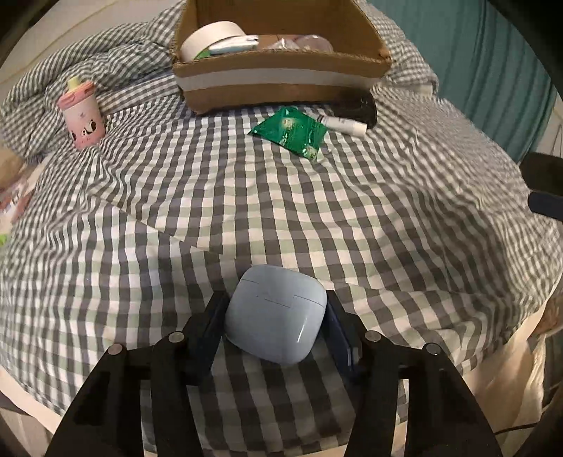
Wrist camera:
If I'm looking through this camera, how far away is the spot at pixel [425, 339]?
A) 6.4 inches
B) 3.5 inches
B)
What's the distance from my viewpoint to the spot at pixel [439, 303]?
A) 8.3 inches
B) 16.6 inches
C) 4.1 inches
C)
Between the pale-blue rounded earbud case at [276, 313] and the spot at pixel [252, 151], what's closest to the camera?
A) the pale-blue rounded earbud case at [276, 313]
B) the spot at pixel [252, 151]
A)
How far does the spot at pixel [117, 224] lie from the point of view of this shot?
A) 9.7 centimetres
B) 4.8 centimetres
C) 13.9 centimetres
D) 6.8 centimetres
C)
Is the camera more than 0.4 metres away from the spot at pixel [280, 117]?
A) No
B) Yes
A)
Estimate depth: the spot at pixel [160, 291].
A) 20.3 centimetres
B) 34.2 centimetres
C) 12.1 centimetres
C)
